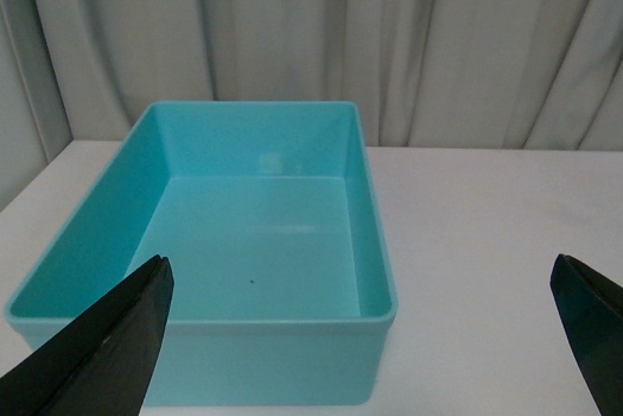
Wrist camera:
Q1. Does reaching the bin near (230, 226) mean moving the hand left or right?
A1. It's left for the bin near (230, 226).

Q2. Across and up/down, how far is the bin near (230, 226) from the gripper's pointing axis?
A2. Move 0.094 meters to the left and 0.243 meters down.

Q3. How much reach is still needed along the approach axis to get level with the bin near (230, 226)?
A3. The bin near (230, 226) is 0.323 meters ahead.

